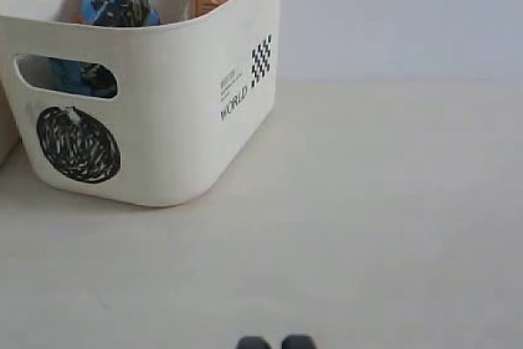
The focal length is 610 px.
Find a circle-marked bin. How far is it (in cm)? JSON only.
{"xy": [154, 144], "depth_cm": 42.8}
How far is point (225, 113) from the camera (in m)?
0.470
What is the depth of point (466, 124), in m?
0.580
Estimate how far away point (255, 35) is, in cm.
48.7
